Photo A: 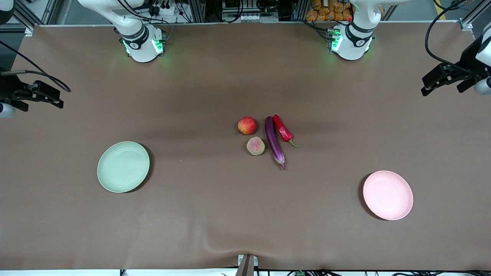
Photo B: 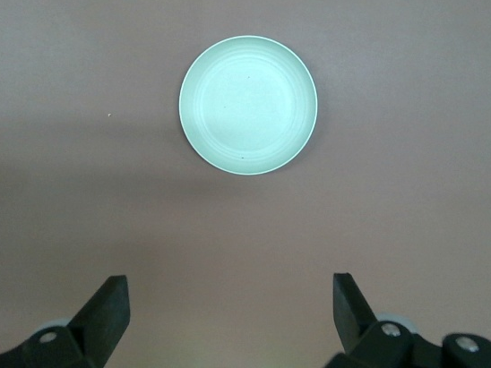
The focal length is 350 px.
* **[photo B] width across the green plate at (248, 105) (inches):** 9.1
